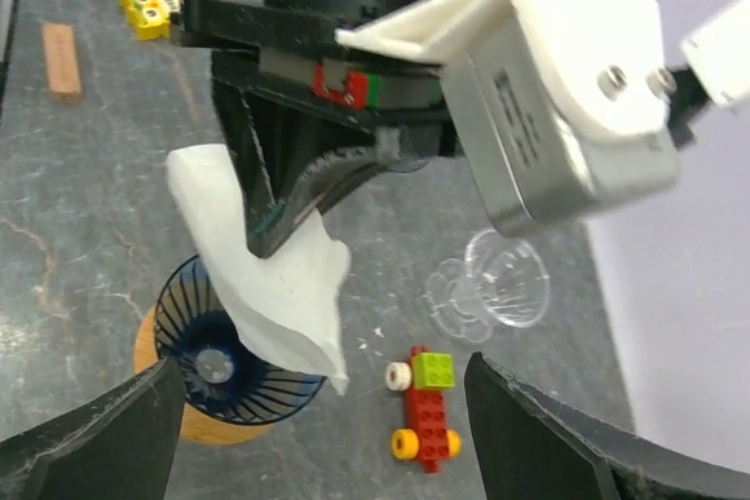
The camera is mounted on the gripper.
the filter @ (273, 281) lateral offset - left 0.9 in
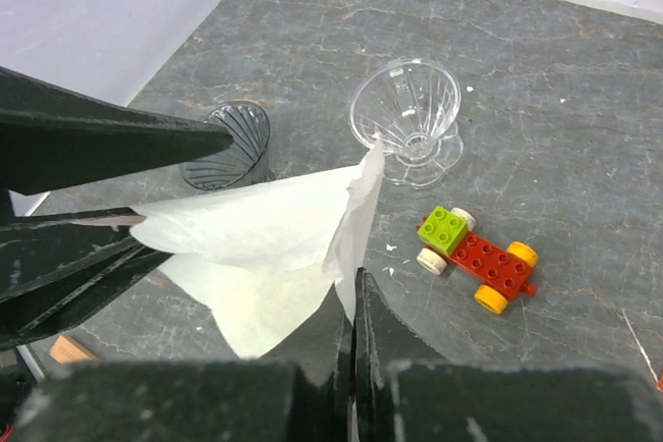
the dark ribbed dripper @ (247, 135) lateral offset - left 5.0 in
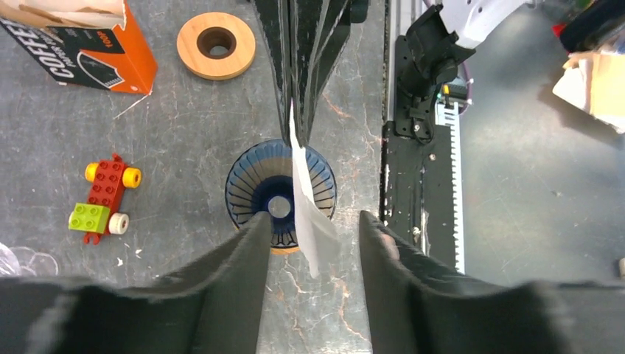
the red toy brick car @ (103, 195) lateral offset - left 10.8 in
